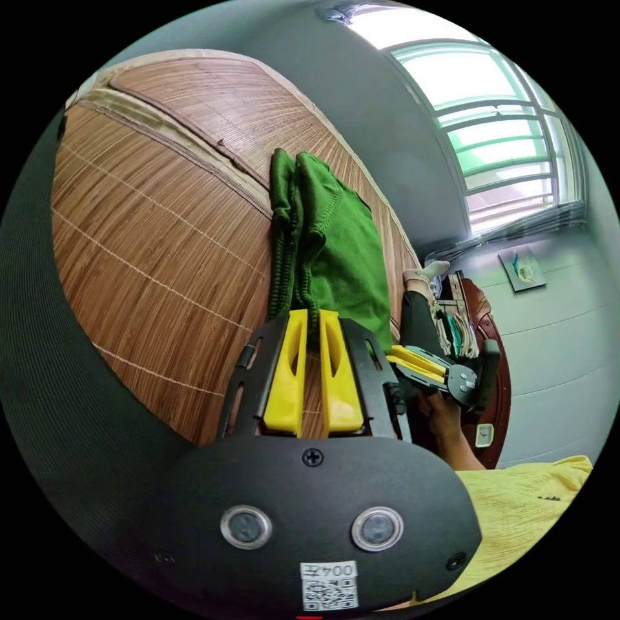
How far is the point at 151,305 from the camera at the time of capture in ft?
0.39

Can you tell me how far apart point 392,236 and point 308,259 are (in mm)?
750

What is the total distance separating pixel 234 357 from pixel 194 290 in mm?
75

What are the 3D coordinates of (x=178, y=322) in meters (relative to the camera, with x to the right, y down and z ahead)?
(-0.116, 0.006, 0.134)

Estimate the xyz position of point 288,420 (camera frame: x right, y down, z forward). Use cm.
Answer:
(-0.9, 4.0, 6.2)

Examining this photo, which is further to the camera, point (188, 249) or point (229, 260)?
point (229, 260)

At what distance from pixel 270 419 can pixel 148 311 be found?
0.14 metres

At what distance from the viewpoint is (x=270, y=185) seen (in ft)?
0.76

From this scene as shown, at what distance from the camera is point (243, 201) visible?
19.0 cm

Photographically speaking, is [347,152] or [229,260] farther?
[347,152]

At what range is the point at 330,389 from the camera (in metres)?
0.07

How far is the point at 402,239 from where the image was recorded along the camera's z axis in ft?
3.18

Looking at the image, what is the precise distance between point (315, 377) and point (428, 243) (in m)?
2.33

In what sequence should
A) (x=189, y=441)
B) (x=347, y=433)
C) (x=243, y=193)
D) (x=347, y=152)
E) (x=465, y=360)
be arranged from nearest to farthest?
(x=347, y=433) → (x=189, y=441) → (x=243, y=193) → (x=347, y=152) → (x=465, y=360)

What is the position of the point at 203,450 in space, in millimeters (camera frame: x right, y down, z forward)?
(-36, 45, 44)

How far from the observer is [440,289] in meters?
1.74

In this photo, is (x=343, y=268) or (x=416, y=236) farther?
(x=416, y=236)

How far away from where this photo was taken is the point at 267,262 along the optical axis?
20.8cm

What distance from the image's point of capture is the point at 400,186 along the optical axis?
132.1 centimetres

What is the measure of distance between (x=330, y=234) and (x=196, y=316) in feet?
0.67

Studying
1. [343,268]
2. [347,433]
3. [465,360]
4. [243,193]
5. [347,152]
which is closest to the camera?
[347,433]

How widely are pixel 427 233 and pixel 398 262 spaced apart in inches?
59.74

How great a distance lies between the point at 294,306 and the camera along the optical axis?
0.21m
